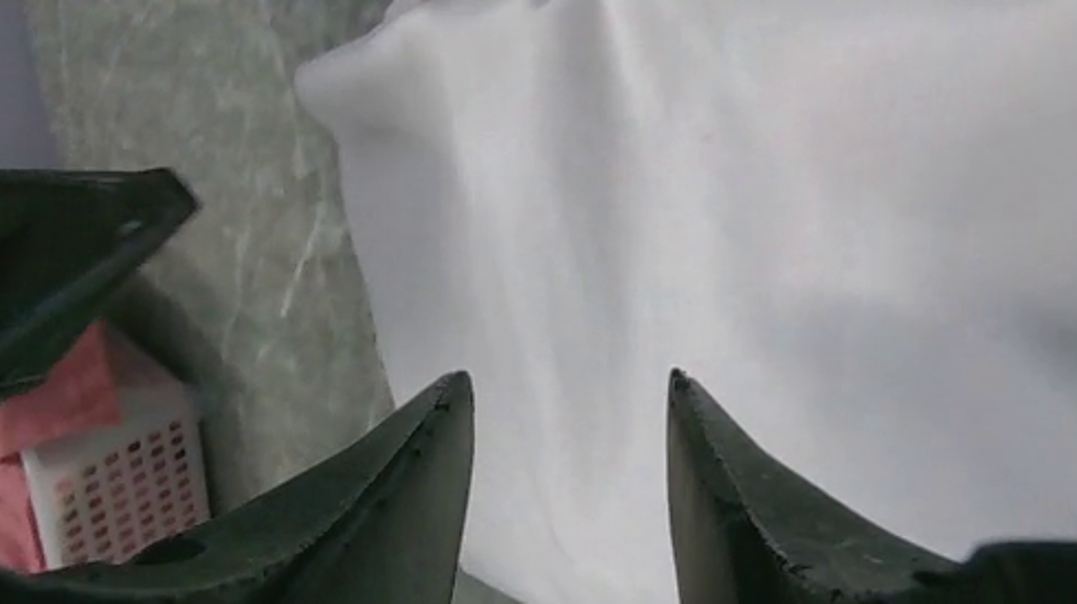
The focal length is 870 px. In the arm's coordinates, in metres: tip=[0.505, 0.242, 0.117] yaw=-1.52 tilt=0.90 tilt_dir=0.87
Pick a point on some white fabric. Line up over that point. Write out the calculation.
White fabric: pixel (867, 137)
Going straight down, the gripper lands at: (790, 296)
Error right in the picture ≈ 0.015 m
Error up in the picture ≈ 0.037 m
Picture right, in the arm's axes = (cos(yaw), sin(yaw)) = (cos(-1.52), sin(-1.52)) = (0.051, -0.999)
Picture up, in the arm's axes = (-sin(yaw), cos(yaw)) = (0.999, 0.051)
Move = error right * picture right + error up * picture up = 0.015 * (0.051, -0.999) + 0.037 * (0.999, 0.051) = (0.038, -0.013) m
New position = tip + move = (0.505, 0.242) + (0.038, -0.013) = (0.543, 0.229) m
Length of the move = sqrt(0.038^2 + (-0.013)^2) = 0.040 m
Lined up before moving (within 0.02 m)? 0.040 >= 0.02, so no
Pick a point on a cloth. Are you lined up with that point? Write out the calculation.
Cloth: pixel (69, 394)
Going straight down, the gripper lands at: (790, 296)
Error right in the picture ≈ -0.380 m
Error up in the picture ≈ -0.125 m
Picture right, in the arm's axes = (cos(yaw), sin(yaw)) = (cos(-1.52), sin(-1.52)) = (0.051, -0.999)
Picture up, in the arm's axes = (-sin(yaw), cos(yaw)) = (0.999, 0.051)
Move = error right * picture right + error up * picture up = -0.380 * (0.051, -0.999) + (-0.125) * (0.999, 0.051) = (-0.144, 0.373) m
New position = tip + move = (0.505, 0.242) + (-0.144, 0.373) = (0.361, 0.615) m
Length of the move = sqrt((-0.144)^2 + 0.373^2) = 0.400 m
Lined up (within 0.02 m)? 0.400 >= 0.02, so no
